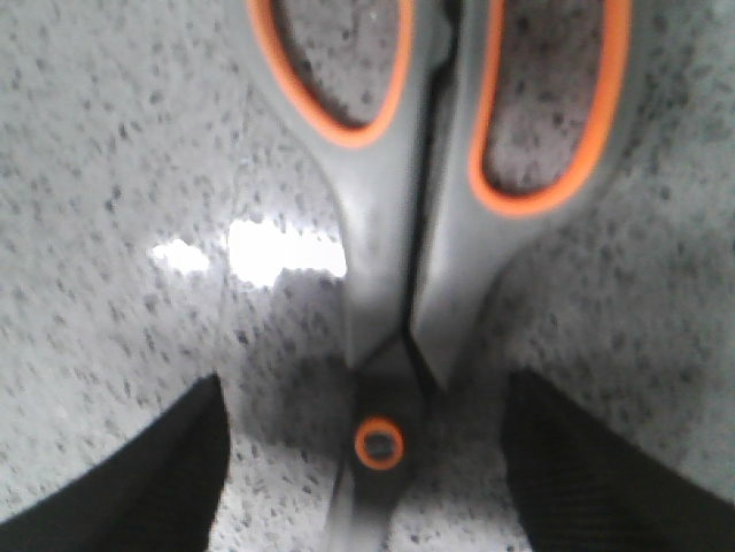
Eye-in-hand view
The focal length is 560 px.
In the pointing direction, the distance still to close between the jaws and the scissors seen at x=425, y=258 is 0.3 in.
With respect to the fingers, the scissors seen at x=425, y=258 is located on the right.
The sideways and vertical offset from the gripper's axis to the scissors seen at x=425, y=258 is 0.4 in right and 1.3 in up.
